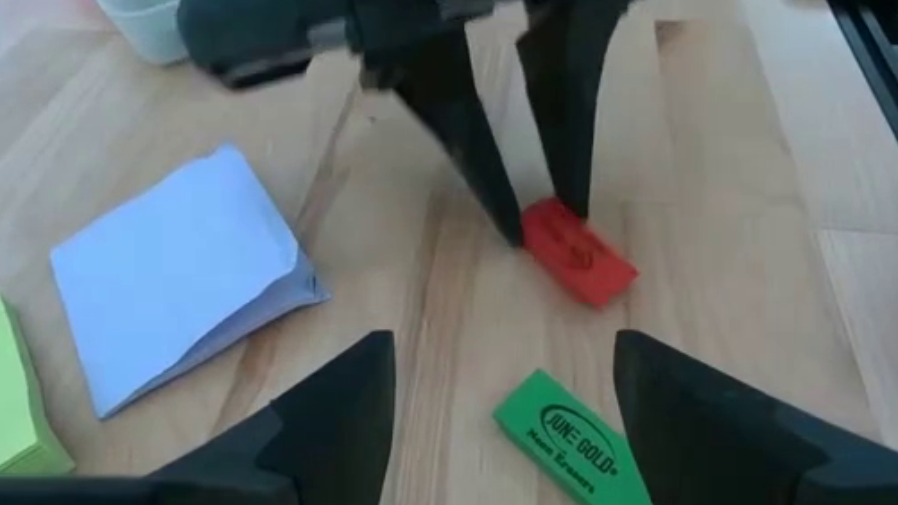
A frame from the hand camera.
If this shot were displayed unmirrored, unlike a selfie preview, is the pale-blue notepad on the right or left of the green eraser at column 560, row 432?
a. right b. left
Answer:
b. left
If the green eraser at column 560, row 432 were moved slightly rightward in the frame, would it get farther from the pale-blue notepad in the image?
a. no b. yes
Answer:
b. yes
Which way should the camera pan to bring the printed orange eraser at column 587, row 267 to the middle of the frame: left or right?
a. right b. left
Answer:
a. right
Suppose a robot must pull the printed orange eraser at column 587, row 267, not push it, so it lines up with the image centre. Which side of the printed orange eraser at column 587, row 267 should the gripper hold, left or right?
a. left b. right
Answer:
a. left
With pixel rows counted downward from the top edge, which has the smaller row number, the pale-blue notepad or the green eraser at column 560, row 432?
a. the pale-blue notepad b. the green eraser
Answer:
a. the pale-blue notepad
